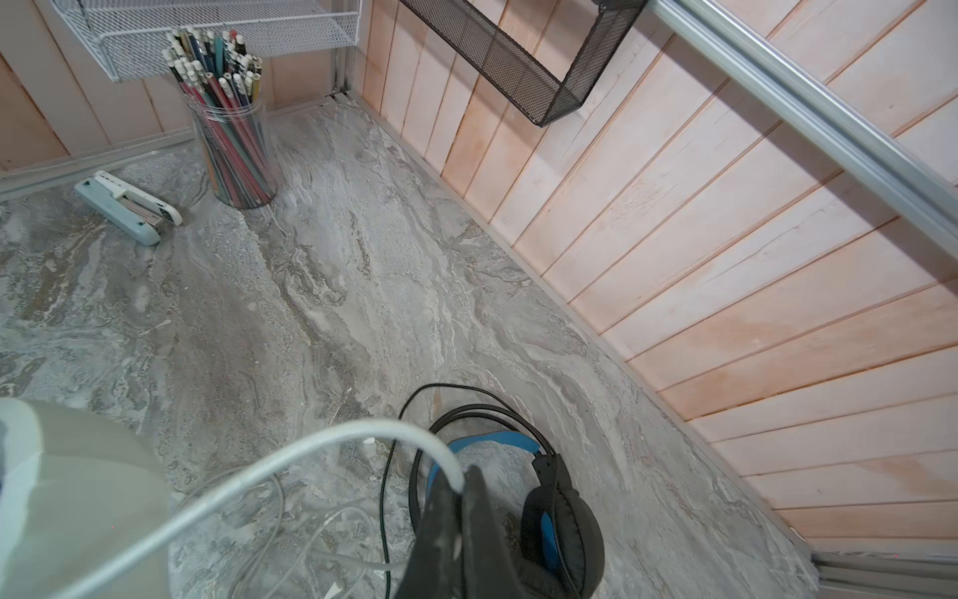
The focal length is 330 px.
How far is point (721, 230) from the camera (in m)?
0.432
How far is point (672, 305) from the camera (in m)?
0.517
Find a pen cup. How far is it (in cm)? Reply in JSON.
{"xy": [231, 130], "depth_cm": 39.4}
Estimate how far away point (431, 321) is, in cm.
49.9
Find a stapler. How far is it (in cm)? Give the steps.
Pixel: (134, 210)
Opposite edges: (114, 223), (139, 189)
Apparent size = √((139 - 114)² + (223 - 189)²) = 42 px
Actual size ≈ 4.9 cm
Distance from the camera = focal length · actual size / apparent size = 330 · 4.9 / 42 = 38.5 cm
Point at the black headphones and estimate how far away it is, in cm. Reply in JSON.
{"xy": [560, 566], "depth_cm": 32.6}
